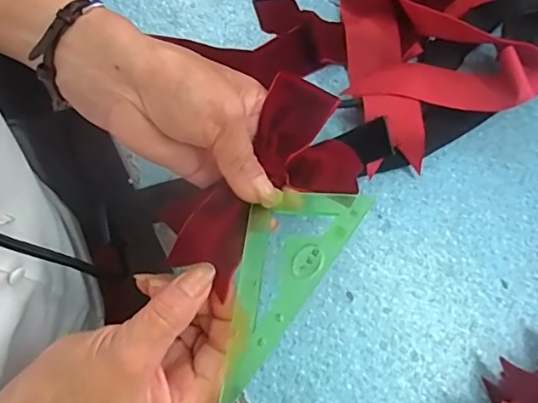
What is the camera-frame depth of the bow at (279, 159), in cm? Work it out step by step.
Edges: (337, 99), (214, 292)
Physical size across the line of sight ≈ 12.8 cm
Size in the image = √((337 − 214)² + (292 − 99)²) = 229 px
Focal length ≈ 530 px
Distance = focal length × physical size / size in the image = 530 × 12.8 / 229 = 29.6 cm
